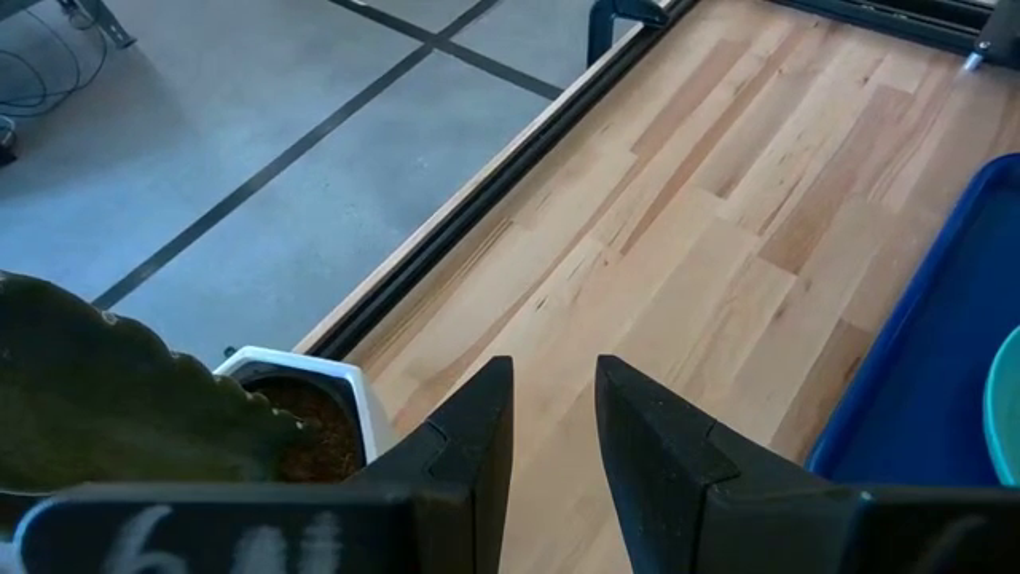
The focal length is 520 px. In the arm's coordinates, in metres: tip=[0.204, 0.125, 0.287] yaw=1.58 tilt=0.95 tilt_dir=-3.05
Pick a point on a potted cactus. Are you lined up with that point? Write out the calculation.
Potted cactus: pixel (118, 413)
Where the gripper would land if lowered straight down: (577, 561)
Offset right in the picture: about -0.145 m
Offset up in the picture: about 0.014 m
Picture right, in the arm's axes = (cos(yaw), sin(yaw)) = (cos(1.58), sin(1.58)) = (-0.009, 1.000)
Picture up, in the arm's axes = (-sin(yaw), cos(yaw)) = (-1.000, -0.009)
Move = offset right * picture right + offset up * picture up = -0.145 * (-0.009, 1.000) + 0.014 * (-1.000, -0.009) = (-0.013, -0.145) m
New position = tip + move = (0.204, 0.125) + (-0.013, -0.145) = (0.191, -0.020) m
Distance to move = sqrt((-0.013)^2 + (-0.145)^2) = 0.146 m
Lined up (within 0.02 m)? 0.146 >= 0.02, so no
